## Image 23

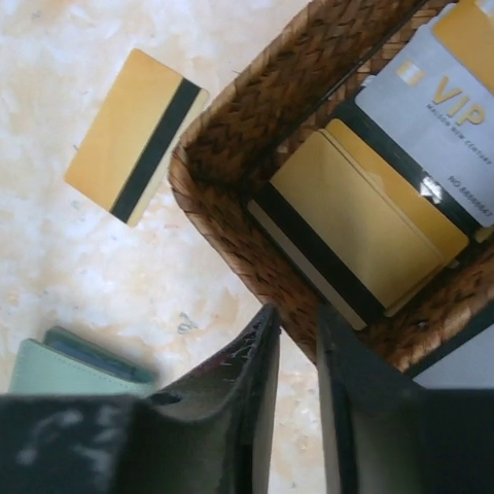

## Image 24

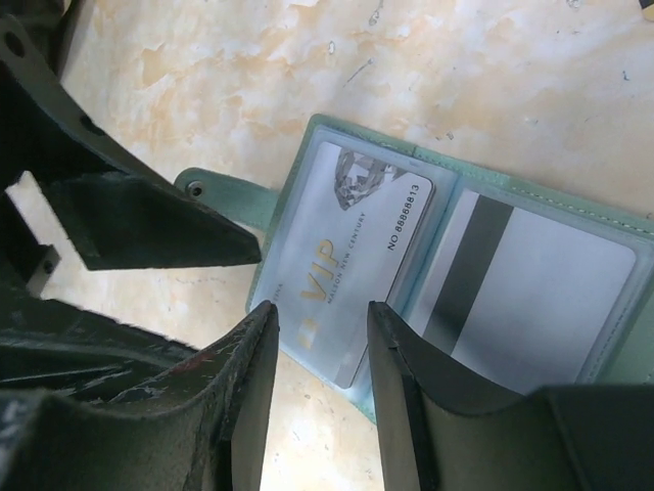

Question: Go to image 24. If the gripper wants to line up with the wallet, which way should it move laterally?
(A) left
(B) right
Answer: B

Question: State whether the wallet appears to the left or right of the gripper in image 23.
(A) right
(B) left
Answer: B

